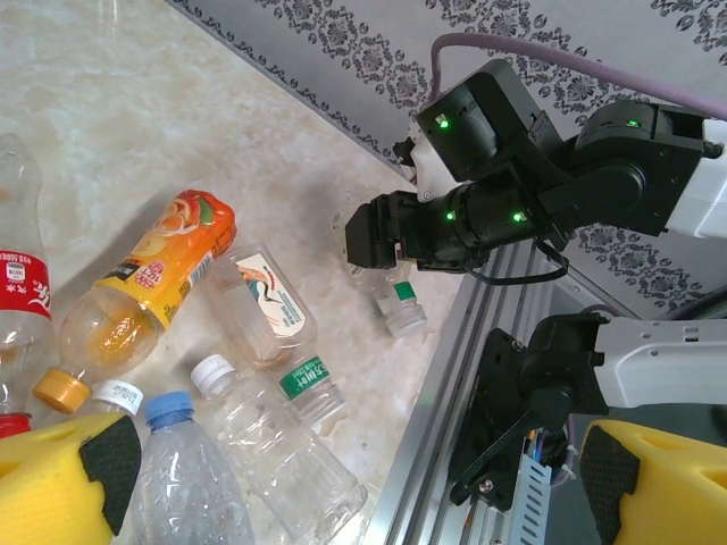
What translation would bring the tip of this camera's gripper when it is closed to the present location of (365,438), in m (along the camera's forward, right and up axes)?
(0.314, 0.008, -0.114)

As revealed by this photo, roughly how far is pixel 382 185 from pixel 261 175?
167 mm

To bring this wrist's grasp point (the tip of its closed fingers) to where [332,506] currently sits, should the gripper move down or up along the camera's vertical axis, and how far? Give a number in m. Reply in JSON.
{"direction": "down", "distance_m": 0.135}

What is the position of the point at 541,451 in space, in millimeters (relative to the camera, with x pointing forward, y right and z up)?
(495, 207, -195)

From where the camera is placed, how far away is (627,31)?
481 mm

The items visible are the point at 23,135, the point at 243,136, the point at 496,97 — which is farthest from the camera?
the point at 243,136

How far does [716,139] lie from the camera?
9.55 inches

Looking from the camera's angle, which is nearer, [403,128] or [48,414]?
[48,414]

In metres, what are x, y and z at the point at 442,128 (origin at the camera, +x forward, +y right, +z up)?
(0.302, 0.059, 0.100)

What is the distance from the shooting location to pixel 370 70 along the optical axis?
627 mm

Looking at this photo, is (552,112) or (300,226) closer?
(300,226)

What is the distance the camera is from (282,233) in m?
0.488

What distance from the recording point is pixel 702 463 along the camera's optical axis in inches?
2.80

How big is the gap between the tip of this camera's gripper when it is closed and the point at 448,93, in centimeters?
26.0

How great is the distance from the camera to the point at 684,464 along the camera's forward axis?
7.0cm

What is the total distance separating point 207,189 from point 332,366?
22.8 cm

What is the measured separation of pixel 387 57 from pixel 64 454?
632 mm

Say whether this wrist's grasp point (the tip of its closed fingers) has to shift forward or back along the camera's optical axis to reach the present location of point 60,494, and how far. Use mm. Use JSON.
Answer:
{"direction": "back", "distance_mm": 23}

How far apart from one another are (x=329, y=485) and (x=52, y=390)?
199 mm

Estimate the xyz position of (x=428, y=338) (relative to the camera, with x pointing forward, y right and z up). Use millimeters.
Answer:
(502, 82, -70)

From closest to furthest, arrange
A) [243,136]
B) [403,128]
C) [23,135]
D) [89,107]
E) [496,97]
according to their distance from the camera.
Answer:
[496,97], [23,135], [89,107], [243,136], [403,128]

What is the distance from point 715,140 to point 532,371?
8.89 inches

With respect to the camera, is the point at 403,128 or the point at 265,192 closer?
the point at 265,192

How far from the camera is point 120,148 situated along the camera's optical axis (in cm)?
45.2

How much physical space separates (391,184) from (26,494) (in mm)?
578

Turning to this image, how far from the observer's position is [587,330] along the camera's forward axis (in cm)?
38.9

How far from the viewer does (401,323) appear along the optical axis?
1.515ft
